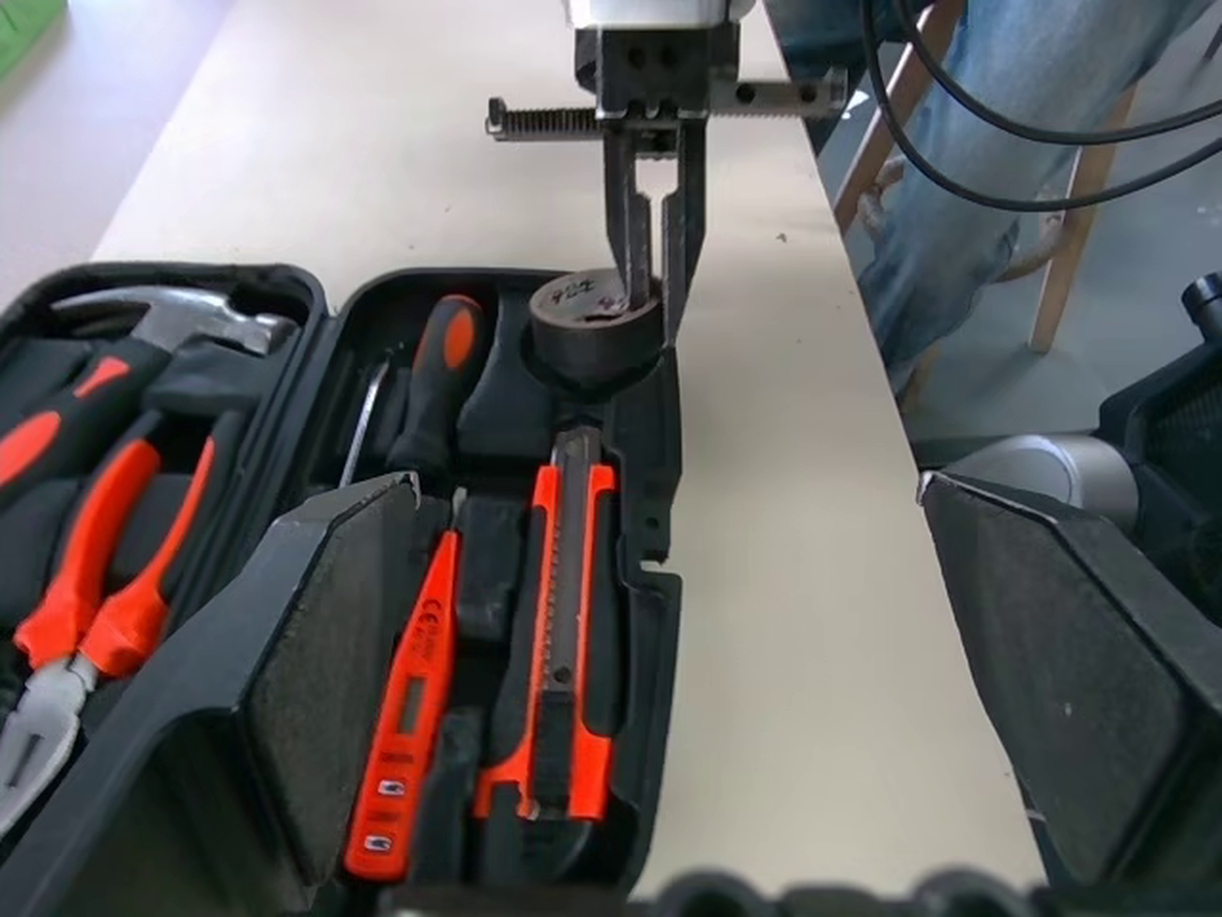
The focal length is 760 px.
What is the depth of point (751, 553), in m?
0.263
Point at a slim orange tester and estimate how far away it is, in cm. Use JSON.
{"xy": [403, 707], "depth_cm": 21.7}
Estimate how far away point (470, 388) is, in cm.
28.7
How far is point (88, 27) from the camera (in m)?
0.465
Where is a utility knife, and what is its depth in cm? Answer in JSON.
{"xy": [564, 629], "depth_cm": 23.1}
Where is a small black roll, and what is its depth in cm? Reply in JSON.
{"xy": [590, 325], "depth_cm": 27.2}
